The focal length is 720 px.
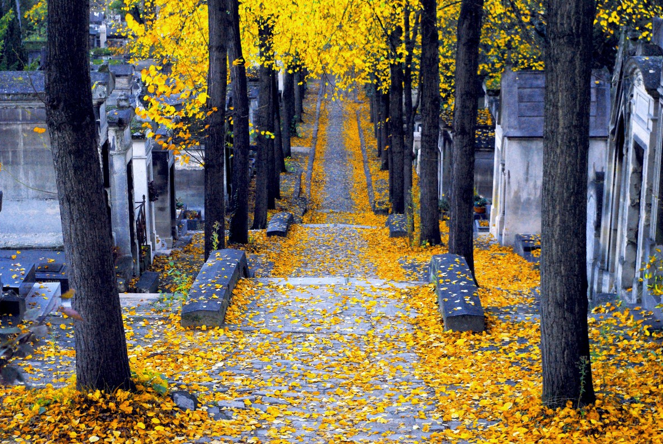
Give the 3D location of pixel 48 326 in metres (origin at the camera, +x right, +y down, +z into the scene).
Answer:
(-1.46, 0.54, 3.74)

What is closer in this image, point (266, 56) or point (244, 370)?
point (244, 370)

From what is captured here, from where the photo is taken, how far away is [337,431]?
6.55 meters

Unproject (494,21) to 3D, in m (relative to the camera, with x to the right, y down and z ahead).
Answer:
(5.59, -6.87, 24.83)

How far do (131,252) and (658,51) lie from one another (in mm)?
11038

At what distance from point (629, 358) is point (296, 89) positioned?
40407 mm

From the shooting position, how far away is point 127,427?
582 centimetres

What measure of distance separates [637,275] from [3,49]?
2433 cm

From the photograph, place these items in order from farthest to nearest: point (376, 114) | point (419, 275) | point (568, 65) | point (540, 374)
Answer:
1. point (376, 114)
2. point (419, 275)
3. point (540, 374)
4. point (568, 65)

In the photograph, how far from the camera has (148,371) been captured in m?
6.75

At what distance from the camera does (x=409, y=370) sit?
843cm

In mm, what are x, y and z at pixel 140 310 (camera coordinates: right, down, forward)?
(-2817, 1315, 10693)

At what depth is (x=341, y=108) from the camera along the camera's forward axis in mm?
57460

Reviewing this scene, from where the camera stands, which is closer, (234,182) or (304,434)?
(304,434)

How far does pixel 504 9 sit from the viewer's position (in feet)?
63.0

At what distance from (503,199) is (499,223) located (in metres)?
0.73

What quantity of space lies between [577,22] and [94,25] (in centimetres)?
6287

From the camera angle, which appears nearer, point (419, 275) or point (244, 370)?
point (244, 370)

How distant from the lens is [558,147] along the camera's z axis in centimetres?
612

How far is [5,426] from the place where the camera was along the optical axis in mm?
5703

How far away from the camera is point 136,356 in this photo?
27.2 feet

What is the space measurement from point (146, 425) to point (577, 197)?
4.08 meters

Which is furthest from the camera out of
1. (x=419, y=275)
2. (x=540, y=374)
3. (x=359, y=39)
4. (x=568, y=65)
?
(x=359, y=39)
